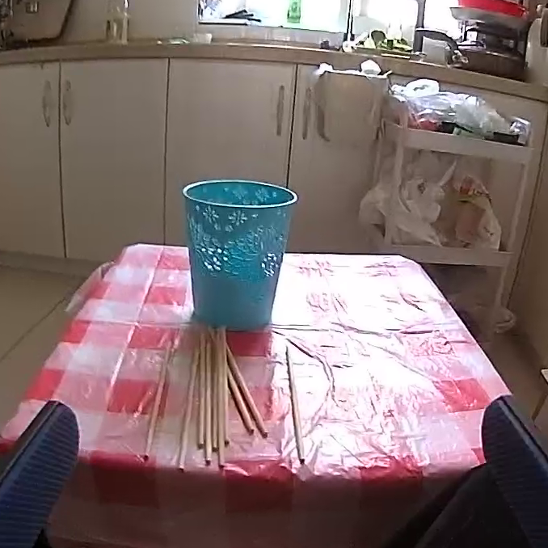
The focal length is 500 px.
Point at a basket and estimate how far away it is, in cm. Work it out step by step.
Pixel: (238, 224)
Edge pixels: (189, 248), (281, 260)
Size in pixels = √((281 − 189)² + (260 − 248)²) = 93 px
Actual size ≈ 11.0 cm
Distance = focal length × actual size / size in pixels = 500 × 11.0 / 93 = 59.1 cm
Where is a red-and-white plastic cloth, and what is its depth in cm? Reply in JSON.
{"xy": [396, 388], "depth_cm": 50.8}
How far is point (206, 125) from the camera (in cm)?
141.6
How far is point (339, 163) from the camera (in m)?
1.410
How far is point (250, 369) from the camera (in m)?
0.531
